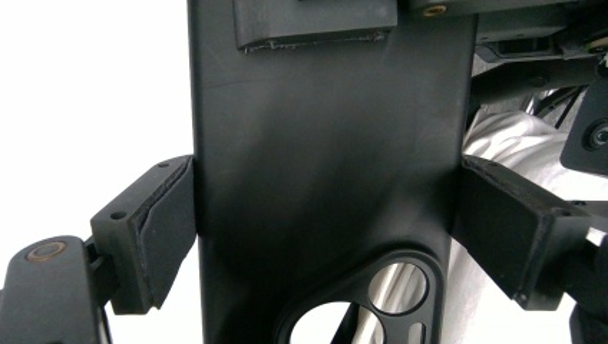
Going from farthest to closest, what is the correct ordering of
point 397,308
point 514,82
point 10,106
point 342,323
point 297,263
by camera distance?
point 514,82 → point 397,308 → point 342,323 → point 10,106 → point 297,263

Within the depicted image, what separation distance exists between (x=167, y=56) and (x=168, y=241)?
0.410 ft

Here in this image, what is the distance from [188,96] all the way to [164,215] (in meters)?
0.12

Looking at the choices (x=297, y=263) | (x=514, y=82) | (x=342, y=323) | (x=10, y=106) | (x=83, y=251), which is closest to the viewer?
(x=83, y=251)

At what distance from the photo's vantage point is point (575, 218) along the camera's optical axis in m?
0.06

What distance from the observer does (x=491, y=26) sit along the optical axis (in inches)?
3.59

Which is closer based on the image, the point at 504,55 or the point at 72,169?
the point at 504,55

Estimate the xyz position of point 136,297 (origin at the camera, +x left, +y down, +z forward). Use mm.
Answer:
(36, 27, 67)

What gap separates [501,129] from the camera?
309mm

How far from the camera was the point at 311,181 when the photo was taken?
8.4 cm

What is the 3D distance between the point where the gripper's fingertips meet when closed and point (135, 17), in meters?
0.13

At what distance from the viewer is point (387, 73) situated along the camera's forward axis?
79mm

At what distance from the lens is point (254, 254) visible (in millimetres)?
87

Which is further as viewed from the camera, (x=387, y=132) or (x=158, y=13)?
(x=158, y=13)

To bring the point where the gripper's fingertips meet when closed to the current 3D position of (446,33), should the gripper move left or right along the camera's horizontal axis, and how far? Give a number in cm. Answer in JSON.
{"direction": "right", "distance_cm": 2.7}

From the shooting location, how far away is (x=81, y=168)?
159mm

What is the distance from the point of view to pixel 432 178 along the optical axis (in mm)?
86

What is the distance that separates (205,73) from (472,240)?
8.3 centimetres

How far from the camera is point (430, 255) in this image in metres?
0.09

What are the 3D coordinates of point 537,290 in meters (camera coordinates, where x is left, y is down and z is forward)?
(-0.049, 0.025, 0.065)

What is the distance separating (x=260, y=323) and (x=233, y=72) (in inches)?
2.79

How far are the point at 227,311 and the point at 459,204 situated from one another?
0.07 meters

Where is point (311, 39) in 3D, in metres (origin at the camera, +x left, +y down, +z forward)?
(-0.002, -0.031, 0.072)

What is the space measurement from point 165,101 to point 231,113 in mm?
105

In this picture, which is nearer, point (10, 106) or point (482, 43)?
point (482, 43)

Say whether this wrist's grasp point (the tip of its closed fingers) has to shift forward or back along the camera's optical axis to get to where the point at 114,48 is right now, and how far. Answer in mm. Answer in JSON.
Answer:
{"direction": "forward", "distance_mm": 44}

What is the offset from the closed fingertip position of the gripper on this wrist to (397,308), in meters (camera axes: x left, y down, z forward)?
(-0.069, 0.113, 0.149)
